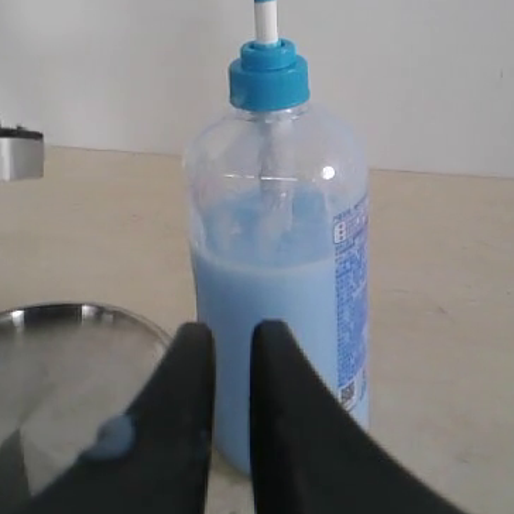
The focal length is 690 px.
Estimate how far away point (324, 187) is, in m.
0.294
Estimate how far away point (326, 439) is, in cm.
8.1
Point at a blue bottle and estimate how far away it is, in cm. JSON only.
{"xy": [276, 171], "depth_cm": 29.4}
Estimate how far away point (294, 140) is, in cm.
29.5
